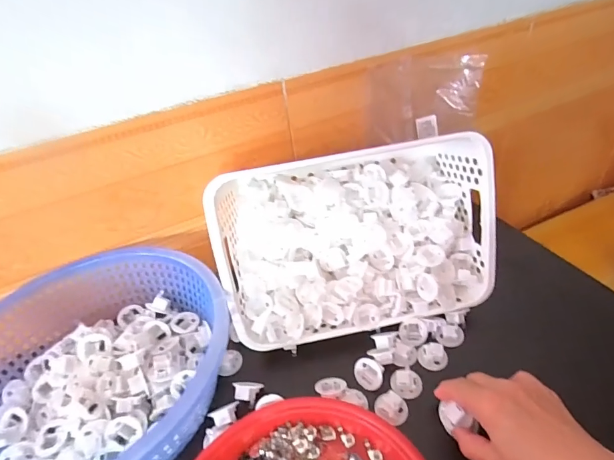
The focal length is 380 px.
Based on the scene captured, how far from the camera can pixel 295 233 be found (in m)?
0.46

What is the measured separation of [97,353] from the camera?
1.435ft

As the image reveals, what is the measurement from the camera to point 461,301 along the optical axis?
18.15 inches

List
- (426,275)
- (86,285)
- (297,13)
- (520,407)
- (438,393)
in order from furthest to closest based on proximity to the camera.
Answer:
(297,13) > (86,285) > (426,275) > (438,393) > (520,407)

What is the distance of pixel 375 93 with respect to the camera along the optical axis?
0.54 m

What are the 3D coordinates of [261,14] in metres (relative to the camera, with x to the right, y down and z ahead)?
(-0.151, -0.731, 1.290)

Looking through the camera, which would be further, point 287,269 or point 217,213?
point 287,269

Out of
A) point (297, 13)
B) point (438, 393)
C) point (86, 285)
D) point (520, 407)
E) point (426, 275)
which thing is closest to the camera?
point (520, 407)

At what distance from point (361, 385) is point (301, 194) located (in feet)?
0.77

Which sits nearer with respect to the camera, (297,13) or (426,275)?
(426,275)

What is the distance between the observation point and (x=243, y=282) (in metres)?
0.46

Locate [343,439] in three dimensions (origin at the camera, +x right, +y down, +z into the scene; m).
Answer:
(0.036, 0.207, 0.373)

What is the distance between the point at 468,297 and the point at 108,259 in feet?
1.45

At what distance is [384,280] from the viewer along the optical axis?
449mm

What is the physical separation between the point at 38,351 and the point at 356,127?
0.50 m

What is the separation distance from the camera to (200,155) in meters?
0.48

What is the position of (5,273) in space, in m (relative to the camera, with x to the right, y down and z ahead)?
(-0.342, 0.049, 0.444)

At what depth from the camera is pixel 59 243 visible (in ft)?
1.52

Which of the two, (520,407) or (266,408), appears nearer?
(520,407)

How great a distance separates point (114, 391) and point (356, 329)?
0.871 ft

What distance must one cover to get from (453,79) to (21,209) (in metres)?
0.56

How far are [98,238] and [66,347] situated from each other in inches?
5.22

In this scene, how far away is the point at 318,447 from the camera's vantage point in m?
0.37
